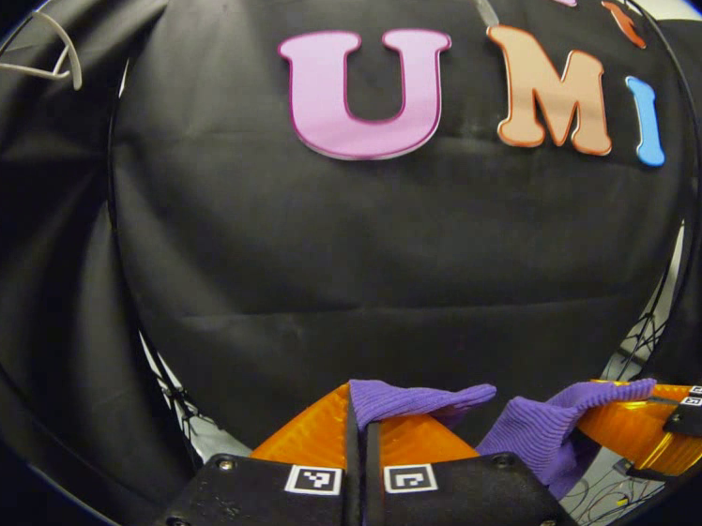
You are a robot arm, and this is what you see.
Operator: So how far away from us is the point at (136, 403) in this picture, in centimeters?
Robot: 40.0
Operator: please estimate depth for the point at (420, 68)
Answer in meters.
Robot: 0.418
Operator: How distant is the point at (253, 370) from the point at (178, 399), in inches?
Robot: 11.5
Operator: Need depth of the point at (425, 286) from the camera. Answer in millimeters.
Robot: 526
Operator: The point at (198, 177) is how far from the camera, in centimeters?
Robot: 44.8
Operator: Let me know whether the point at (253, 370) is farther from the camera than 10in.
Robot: Yes
